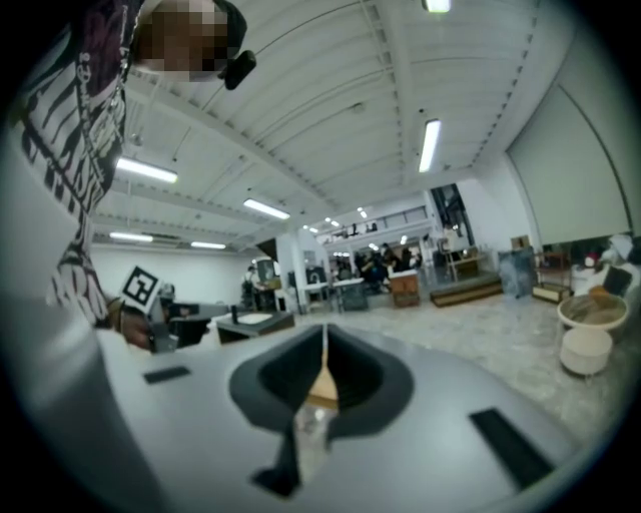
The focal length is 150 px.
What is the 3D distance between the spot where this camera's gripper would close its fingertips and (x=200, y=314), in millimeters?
236

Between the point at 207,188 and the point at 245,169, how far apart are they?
0.905 meters

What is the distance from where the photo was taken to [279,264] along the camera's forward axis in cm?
512.5

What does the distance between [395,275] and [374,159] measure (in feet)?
7.864

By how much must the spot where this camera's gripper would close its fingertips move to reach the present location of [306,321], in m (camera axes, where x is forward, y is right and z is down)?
(3.443, -0.432, 1.638)

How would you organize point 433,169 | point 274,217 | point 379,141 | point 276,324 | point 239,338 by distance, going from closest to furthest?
point 276,324 → point 239,338 → point 379,141 → point 433,169 → point 274,217

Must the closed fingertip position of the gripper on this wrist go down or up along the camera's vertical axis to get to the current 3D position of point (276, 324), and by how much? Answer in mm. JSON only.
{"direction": "down", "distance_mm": 586}

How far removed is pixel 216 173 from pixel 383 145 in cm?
270.9

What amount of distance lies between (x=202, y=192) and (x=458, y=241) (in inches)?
222.23

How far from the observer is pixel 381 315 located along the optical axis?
2.999 metres

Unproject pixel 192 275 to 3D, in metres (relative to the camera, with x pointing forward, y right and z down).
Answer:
(4.633, -5.007, 0.831)

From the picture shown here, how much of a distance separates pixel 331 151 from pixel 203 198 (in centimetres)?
260.5

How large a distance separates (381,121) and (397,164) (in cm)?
121.4

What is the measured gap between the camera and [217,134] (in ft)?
3.827

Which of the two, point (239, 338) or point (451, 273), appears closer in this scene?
point (239, 338)

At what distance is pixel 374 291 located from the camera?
411.2 centimetres

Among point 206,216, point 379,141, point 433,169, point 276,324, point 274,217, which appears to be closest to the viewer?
point 276,324

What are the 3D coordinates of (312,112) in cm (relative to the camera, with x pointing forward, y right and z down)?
(137.1, -13.5, -162.8)

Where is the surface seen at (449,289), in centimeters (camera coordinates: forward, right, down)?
(267.2, 268.7, 77.5)

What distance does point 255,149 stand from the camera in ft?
5.391

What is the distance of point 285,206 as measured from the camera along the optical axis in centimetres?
367.9

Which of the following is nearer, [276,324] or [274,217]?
[276,324]

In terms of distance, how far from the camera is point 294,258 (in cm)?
461.4

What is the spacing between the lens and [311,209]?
414.0 centimetres

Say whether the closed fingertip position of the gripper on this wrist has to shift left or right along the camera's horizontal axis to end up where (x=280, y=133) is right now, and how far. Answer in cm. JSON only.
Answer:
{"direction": "left", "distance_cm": 55.0}

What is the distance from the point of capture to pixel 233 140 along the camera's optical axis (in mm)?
1336

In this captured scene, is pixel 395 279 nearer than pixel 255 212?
Yes
